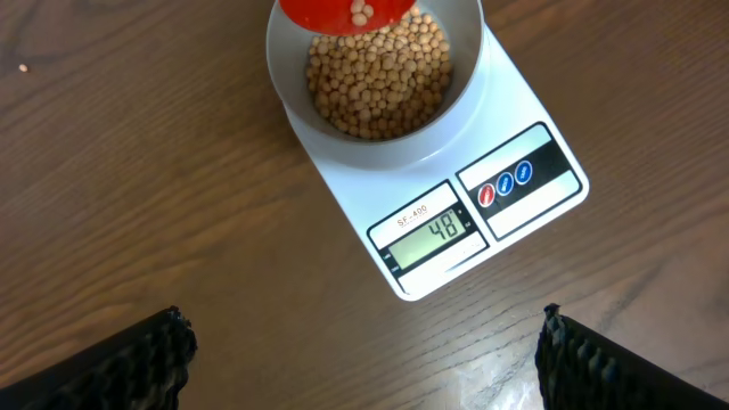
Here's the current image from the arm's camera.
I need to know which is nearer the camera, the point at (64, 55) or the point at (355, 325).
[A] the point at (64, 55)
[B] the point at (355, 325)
[B] the point at (355, 325)
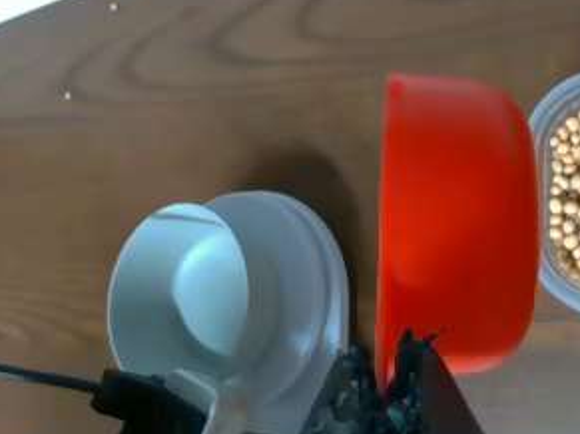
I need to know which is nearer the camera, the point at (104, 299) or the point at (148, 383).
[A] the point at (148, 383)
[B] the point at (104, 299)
[A] the point at (148, 383)
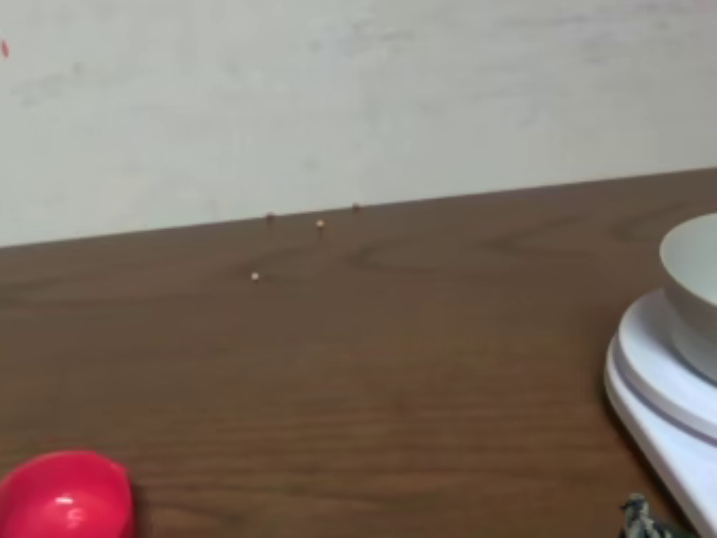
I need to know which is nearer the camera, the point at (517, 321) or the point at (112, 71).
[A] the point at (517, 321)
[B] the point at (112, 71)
[A] the point at (517, 321)
